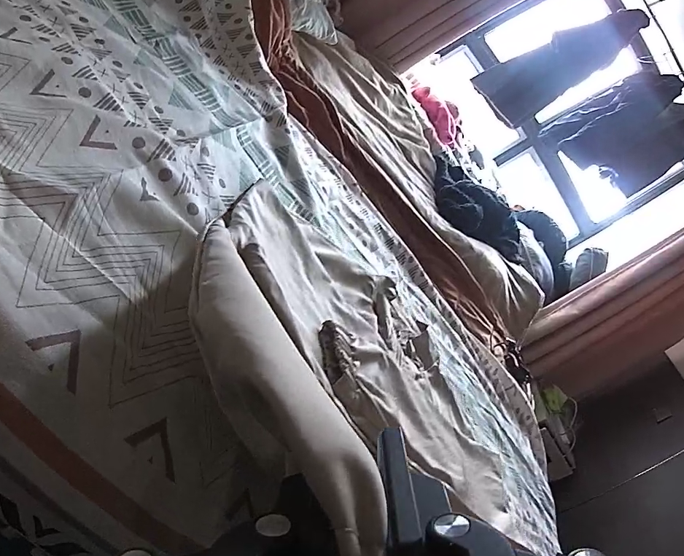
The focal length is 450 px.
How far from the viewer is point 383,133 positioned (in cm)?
141.4

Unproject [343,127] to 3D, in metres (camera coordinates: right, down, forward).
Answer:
(0.003, -0.376, 1.074)

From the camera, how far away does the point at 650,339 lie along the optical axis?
191.0cm

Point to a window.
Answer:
[547, 24]

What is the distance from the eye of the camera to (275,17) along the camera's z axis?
903mm

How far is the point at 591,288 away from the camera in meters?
1.90

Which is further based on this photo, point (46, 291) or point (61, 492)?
point (46, 291)

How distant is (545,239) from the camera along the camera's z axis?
2.23 meters

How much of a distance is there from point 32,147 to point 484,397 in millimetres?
980

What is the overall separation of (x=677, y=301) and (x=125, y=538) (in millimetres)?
2400

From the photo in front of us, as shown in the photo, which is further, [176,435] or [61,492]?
[176,435]

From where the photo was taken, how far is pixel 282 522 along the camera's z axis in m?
0.07

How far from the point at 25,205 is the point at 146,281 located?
11.4cm

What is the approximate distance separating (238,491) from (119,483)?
0.09 metres

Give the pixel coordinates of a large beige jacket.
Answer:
(287,328)

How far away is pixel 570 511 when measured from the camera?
5.626 feet

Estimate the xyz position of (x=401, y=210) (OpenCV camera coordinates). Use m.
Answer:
(0.151, -0.173, 1.137)

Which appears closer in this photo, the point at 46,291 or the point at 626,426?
the point at 46,291

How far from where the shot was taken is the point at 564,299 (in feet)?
6.42
